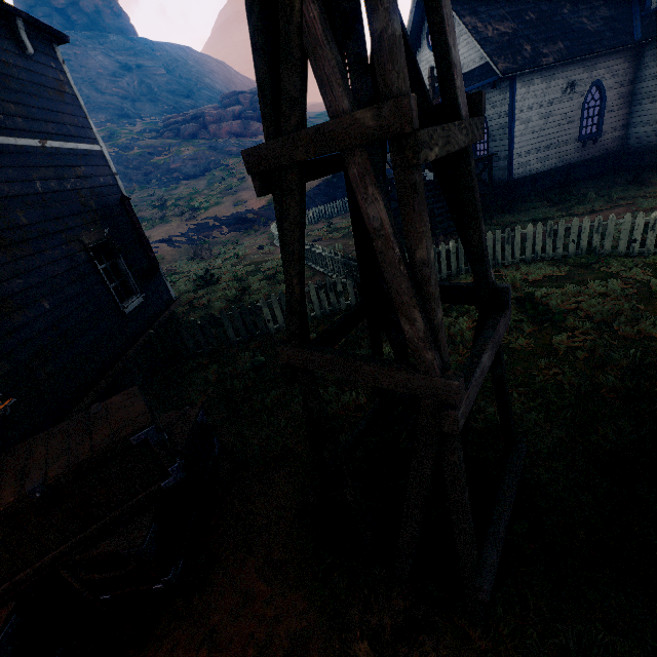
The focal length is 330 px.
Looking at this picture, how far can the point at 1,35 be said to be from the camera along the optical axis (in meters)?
5.67

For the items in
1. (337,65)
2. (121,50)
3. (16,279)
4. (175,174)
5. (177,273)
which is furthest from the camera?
(121,50)

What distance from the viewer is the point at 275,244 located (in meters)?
19.0

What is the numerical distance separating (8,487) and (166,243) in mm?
23826

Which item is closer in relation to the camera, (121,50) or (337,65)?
(337,65)

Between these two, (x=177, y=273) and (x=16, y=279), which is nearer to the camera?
(x=16, y=279)

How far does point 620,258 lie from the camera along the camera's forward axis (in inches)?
306

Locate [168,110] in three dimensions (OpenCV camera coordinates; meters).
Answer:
(-25.68, -35.09, 52.84)

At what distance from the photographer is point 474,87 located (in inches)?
571

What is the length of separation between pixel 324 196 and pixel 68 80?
63.5 feet

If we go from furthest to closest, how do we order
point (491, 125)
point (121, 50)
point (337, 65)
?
point (121, 50)
point (491, 125)
point (337, 65)

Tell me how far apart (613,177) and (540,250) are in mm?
10919

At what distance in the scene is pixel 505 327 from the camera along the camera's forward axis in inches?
107

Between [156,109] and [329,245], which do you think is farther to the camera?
[156,109]

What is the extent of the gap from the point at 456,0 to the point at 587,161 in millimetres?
9152

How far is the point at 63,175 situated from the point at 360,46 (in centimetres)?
709

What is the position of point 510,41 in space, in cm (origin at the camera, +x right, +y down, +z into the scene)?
(727, -1145, 1311)

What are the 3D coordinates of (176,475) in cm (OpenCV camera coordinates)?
(-170, 164, 366)

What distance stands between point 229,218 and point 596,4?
23.3 m

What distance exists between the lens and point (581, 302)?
651 centimetres

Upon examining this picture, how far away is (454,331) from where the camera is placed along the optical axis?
661 cm

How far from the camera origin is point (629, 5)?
45.8ft

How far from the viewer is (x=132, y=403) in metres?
3.72
